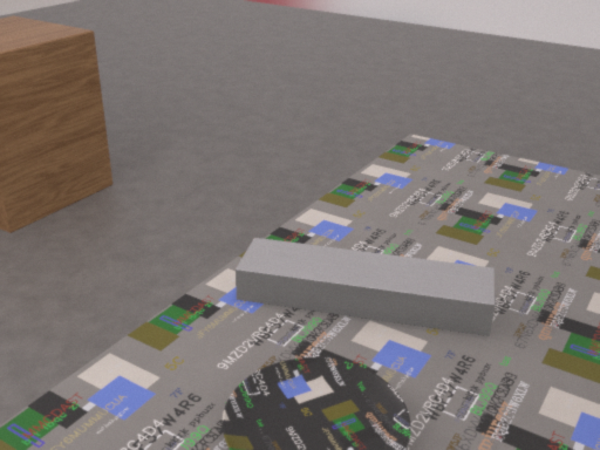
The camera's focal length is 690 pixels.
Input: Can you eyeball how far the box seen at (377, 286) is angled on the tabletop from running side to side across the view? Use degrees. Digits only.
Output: 13
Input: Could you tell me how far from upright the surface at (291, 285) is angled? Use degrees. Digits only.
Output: 0
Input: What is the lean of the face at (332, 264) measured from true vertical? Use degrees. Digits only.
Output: 90
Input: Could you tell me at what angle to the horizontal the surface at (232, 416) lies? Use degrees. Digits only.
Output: 31
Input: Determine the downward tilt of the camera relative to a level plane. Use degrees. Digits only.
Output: 28
